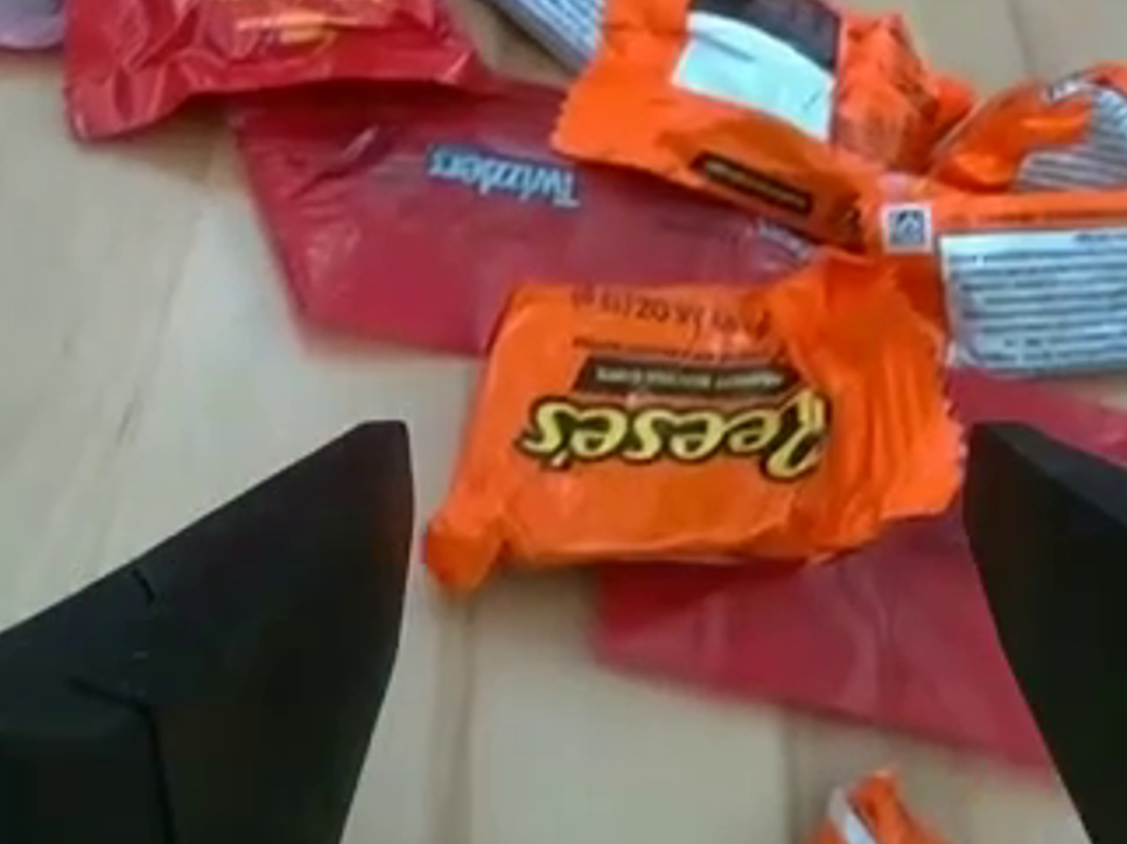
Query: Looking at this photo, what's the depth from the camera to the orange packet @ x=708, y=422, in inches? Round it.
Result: 6 in
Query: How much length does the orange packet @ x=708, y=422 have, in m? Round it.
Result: 0.06 m
